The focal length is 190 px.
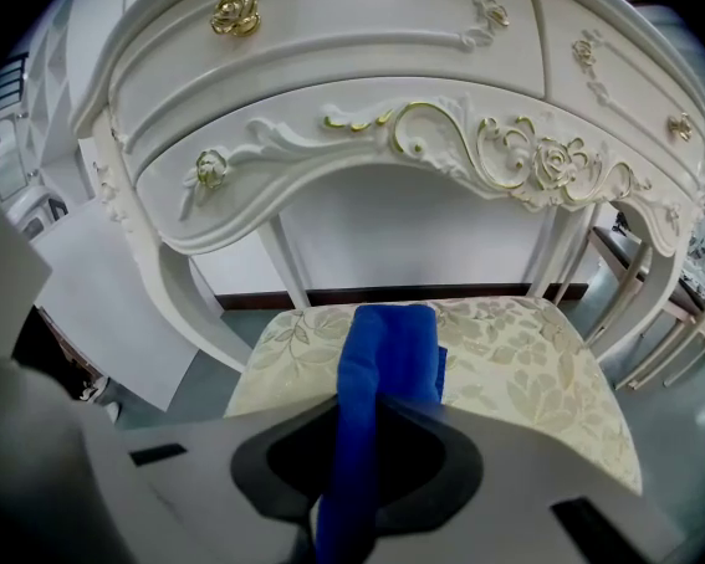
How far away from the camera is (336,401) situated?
0.289 feet

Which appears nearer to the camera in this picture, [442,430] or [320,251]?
[442,430]

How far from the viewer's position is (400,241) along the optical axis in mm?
605

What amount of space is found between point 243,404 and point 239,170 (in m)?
0.168

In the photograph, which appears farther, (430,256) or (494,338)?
(430,256)

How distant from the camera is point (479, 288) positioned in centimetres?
65.3

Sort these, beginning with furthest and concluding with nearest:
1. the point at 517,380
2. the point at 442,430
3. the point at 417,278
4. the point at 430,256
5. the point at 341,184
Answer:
the point at 417,278 → the point at 430,256 → the point at 341,184 → the point at 517,380 → the point at 442,430

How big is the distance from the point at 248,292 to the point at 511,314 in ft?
3.091

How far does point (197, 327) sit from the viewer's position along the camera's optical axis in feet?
0.836

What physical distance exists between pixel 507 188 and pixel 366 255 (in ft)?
1.790

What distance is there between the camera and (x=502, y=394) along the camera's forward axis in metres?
0.088

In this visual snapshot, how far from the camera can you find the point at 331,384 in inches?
4.67

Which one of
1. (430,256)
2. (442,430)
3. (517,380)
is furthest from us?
(430,256)

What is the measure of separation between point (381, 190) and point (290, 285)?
0.414 meters

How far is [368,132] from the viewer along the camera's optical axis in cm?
10.2

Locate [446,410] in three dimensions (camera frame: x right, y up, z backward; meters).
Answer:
(0.045, -0.060, -0.071)

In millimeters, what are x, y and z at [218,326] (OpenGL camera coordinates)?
(-247, -76, -298)

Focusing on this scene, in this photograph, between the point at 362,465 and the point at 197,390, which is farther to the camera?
the point at 197,390

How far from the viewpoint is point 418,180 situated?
489 millimetres

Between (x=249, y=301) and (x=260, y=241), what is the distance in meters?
0.342

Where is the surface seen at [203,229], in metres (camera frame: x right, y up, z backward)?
(-0.125, 0.047, -0.134)

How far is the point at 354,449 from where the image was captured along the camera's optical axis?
0.076 metres

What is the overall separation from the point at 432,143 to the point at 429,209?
1.582 ft
